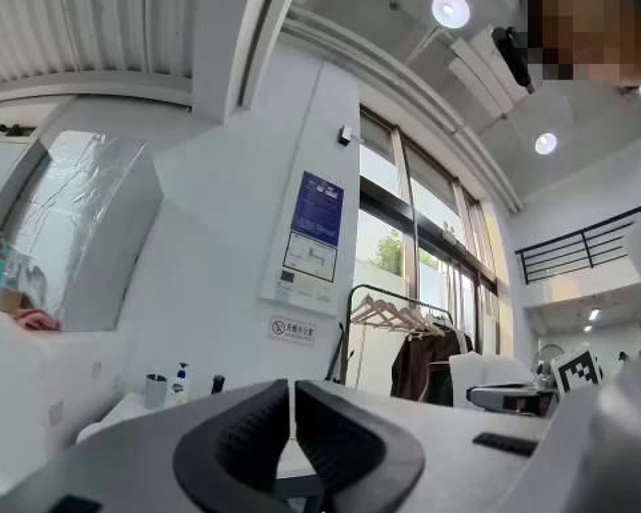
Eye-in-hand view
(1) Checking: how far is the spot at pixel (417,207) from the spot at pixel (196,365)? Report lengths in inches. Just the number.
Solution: 123.9
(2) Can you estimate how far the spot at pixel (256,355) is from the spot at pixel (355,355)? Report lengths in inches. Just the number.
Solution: 29.5
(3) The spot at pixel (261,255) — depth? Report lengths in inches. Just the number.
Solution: 39.9
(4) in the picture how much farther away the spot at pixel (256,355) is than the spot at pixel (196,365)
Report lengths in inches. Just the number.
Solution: 5.9
